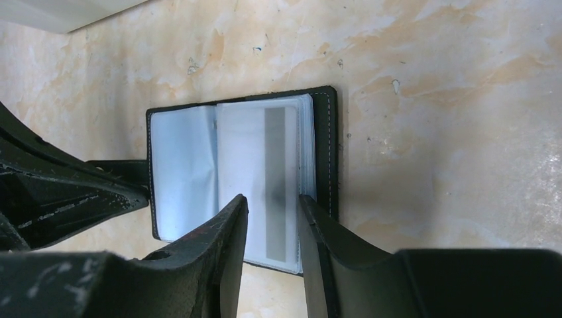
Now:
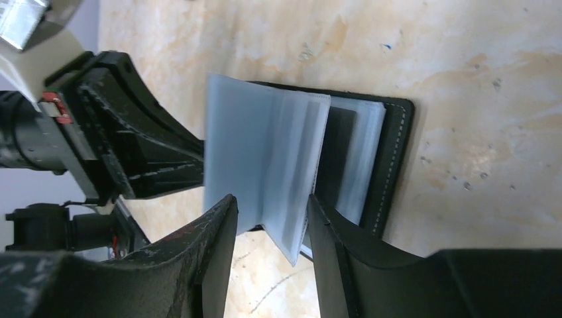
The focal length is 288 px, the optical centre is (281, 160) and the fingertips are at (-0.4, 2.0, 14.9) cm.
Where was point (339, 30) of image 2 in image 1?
[218, 42]
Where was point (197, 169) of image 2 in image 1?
[103, 200]
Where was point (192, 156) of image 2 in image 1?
[95, 187]
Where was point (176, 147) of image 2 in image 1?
[73, 180]
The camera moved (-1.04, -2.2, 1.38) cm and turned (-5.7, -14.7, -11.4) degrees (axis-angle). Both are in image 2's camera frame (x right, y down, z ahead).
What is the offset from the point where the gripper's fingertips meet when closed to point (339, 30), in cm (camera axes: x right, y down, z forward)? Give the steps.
In image 1: (218, 42)
Lens distortion: small
Without the rotation = (218, 42) rotated by (5.7, 14.7, 11.4) degrees = (319, 6)
Shift in y = 6 - 30 = -24 px
Pixels from centre = 6 - 160 = -154 px
Depth = (focal length × move down - pixels from centre × move ahead) / shift = (288 × (-2.2) - (-154) × 1.38) / (-24) = (-633.6 - (-212.52)) / (-24) = -421.08 / (-24) = 17.5 cm
Right of the camera = (x - centre x) × depth / focal length = (339 - 281) × 17.5 / 288 = 3.5 cm
Down from the camera = (y - centre y) × depth / focal length = (30 - 160) × 17.5 / 288 = -7.9 cm
Offset = (right, down, depth) - fingertips = (3.5, -7.9, 17.5) - (-0.4, 2.0, 14.9) = (3.9, -9.9, 2.6) cm
Would closing now pinch that exact spot? no
